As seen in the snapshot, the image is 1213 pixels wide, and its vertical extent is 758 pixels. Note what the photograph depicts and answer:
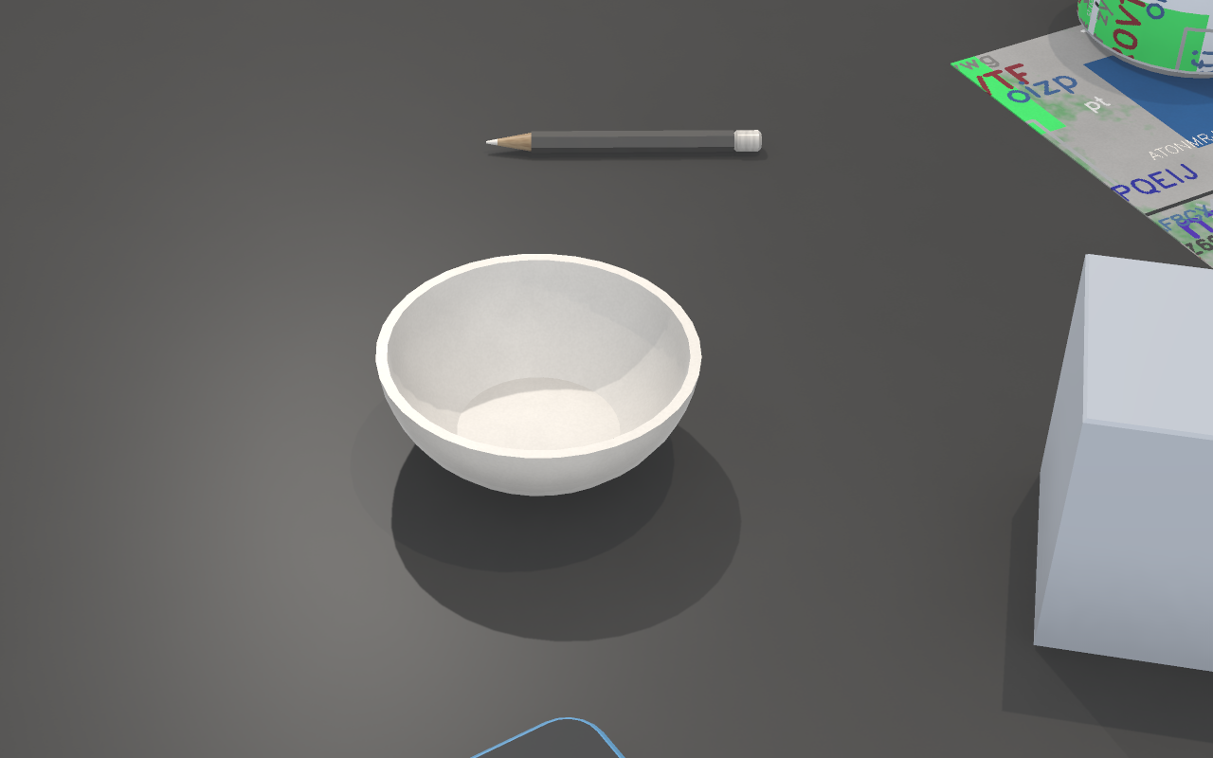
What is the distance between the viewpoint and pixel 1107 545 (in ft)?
1.647

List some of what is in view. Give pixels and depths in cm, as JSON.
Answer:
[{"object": "pencil", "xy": [634, 141], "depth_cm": 69.1}]

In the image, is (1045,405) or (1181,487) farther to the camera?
(1045,405)

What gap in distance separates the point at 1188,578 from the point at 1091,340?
62 millimetres

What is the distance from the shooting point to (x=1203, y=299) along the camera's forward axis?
516 millimetres

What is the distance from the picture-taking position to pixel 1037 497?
57.0 cm

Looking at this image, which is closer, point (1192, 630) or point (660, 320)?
point (1192, 630)

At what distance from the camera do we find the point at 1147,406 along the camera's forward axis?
1.588 feet

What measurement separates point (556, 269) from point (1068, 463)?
16.4 centimetres

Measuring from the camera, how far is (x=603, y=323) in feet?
1.958

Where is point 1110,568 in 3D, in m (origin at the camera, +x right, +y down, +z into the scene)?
(0.121, 0.046, 0.507)

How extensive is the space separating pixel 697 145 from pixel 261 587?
23.4cm

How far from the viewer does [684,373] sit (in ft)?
1.861

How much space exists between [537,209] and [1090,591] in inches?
9.23

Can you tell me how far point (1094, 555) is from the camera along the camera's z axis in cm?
50.5

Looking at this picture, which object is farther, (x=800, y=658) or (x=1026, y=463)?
(x=1026, y=463)

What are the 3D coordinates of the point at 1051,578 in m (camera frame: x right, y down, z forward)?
(0.108, 0.048, 0.512)

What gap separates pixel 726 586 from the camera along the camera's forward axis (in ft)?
1.776
